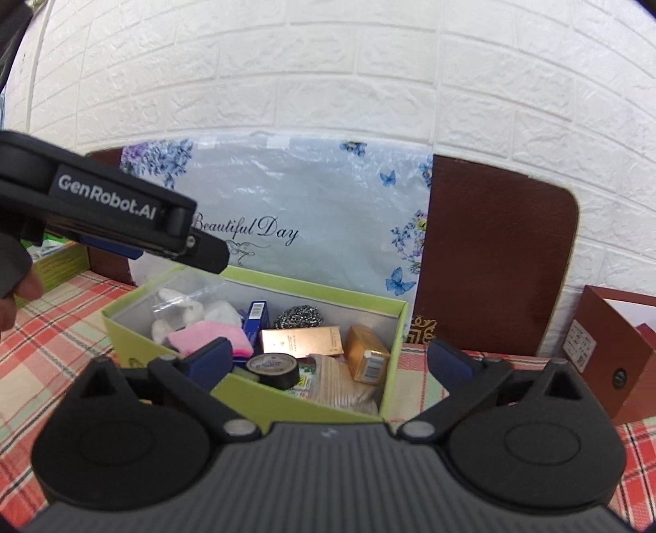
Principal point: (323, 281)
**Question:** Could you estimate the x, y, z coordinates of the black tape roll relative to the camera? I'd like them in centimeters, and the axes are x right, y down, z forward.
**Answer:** (-4.4, 8.3, 23.0)

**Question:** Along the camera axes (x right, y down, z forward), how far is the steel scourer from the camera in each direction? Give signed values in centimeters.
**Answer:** (-3.2, 5.4, 32.0)

